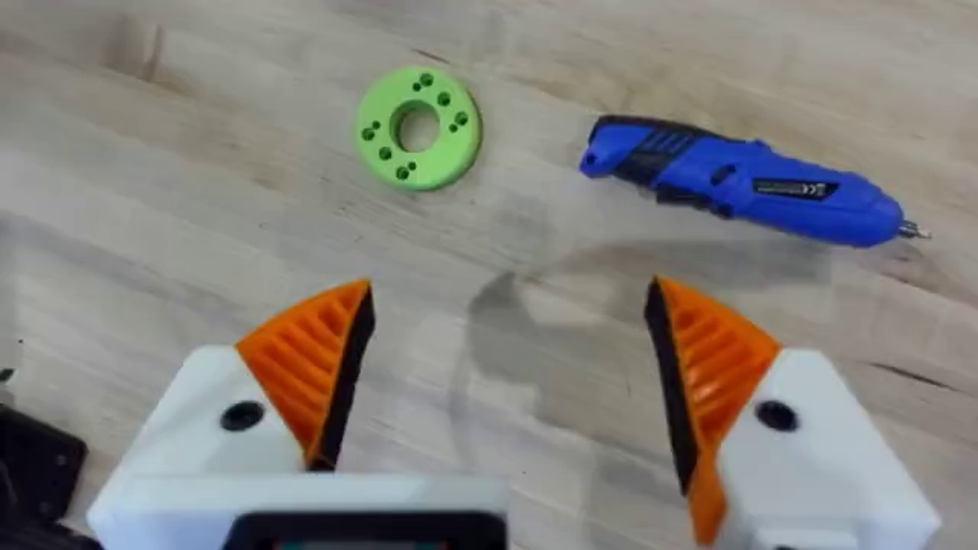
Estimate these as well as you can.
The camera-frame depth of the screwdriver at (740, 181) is 34.6 cm.
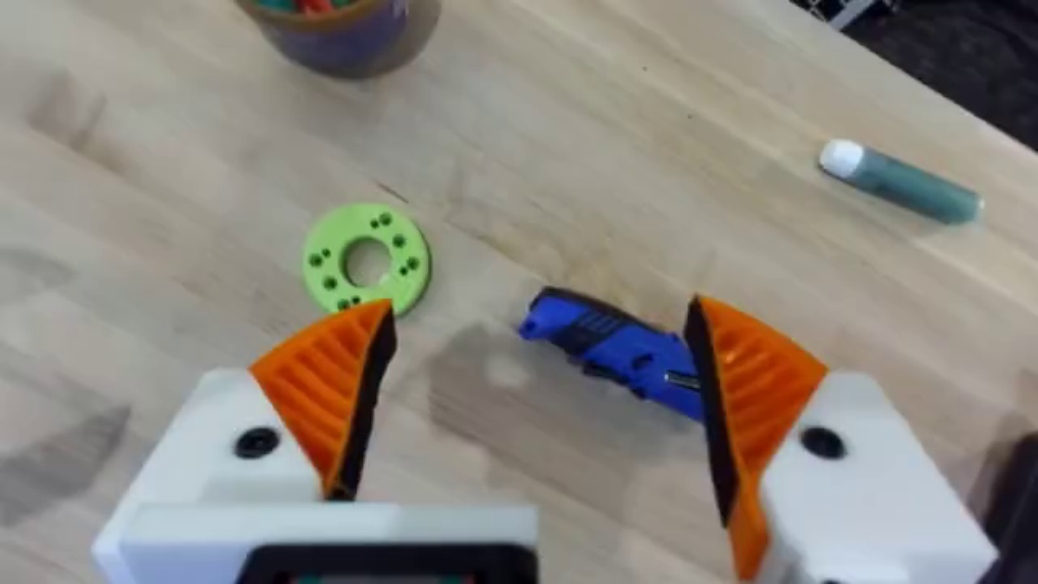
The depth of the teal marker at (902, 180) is 47.8 cm.
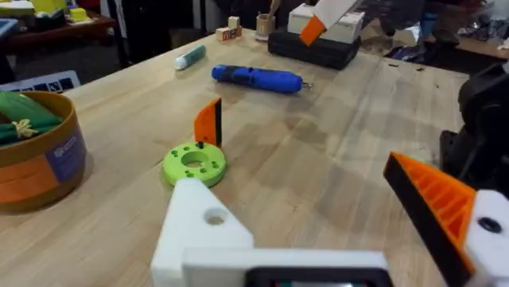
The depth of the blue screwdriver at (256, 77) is 63.1 cm.
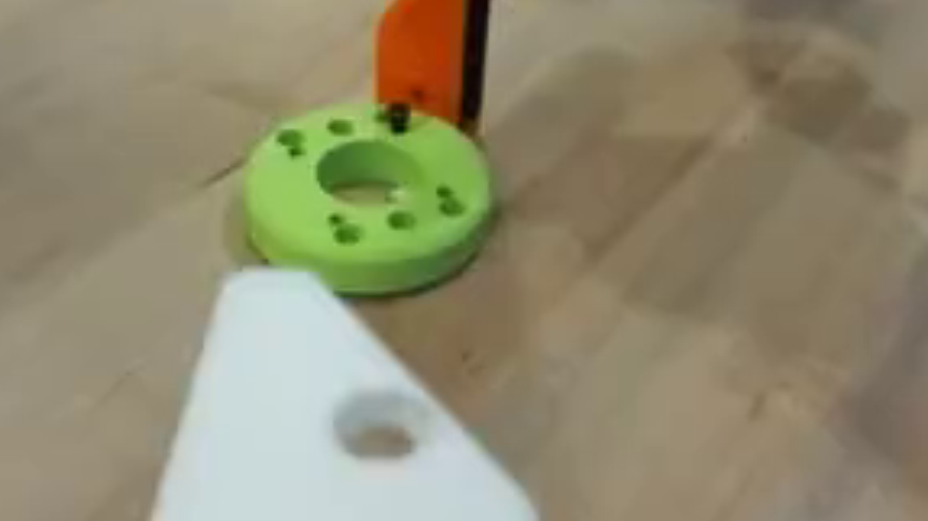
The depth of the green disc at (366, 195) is 43.5 cm.
